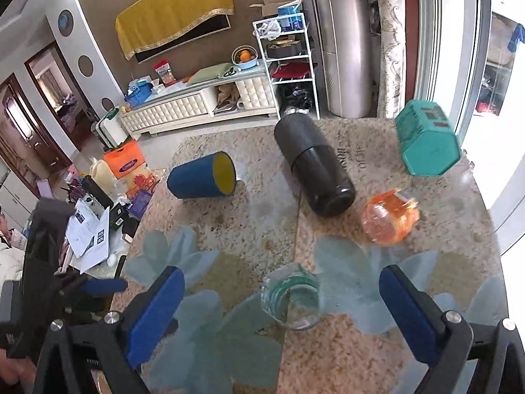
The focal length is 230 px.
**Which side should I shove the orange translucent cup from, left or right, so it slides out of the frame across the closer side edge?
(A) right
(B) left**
B

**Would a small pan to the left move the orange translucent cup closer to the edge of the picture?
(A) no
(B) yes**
B

